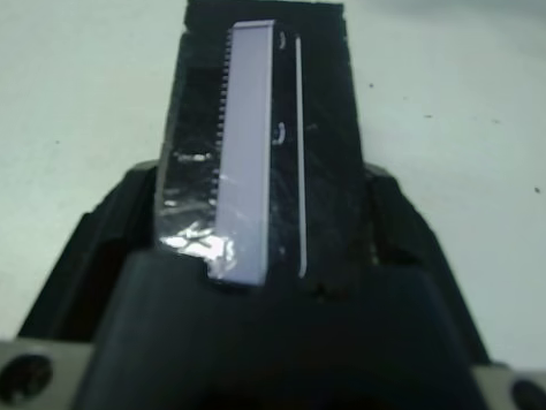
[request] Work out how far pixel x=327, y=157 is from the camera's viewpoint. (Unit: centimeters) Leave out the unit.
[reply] 9.3
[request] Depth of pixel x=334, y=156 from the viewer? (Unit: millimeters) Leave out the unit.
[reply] 94
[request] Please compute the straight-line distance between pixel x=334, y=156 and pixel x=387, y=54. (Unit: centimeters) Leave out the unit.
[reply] 11.9
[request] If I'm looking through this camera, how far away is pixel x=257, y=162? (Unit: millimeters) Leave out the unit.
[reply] 91
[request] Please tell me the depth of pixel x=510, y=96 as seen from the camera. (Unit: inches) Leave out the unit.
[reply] 7.3
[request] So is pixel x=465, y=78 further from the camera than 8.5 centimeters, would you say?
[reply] Yes.
